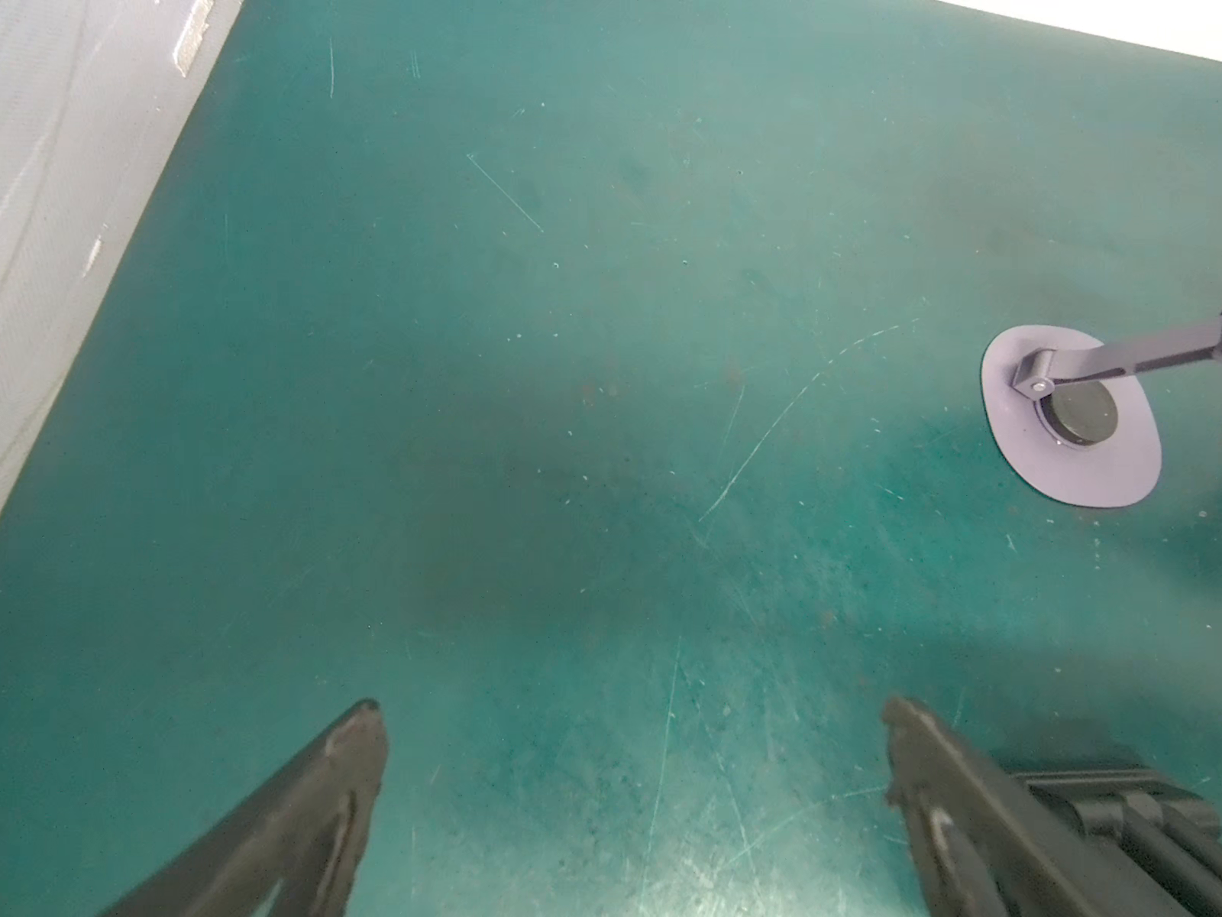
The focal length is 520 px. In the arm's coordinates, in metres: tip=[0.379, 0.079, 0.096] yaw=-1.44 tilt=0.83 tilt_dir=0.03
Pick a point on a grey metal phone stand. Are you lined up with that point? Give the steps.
Grey metal phone stand: pixel (1068, 412)
Where the gripper would land, going straight down: (602, 699)
Gap right in the image ≈ 0.202 m
Gap up in the image ≈ 0.105 m
Image right, in the arm's axes = (cos(yaw), sin(yaw)) = (cos(-1.44), sin(-1.44)) = (0.130, -0.991)
Image up, in the arm's axes = (-sin(yaw), cos(yaw)) = (0.991, 0.130)
Move = gap right × image right + gap up × image up = 0.202 × (0.130, -0.991) + 0.105 × (0.991, 0.130) = (0.130, -0.187) m
Goal = tip + move = (0.379, 0.079) + (0.130, -0.187) = (0.509, -0.108) m
Length of the move = √(0.130² + (-0.187)²) = 0.228 m
Lined up (within 0.02 m)? 0.228 ≥ 0.02, so no
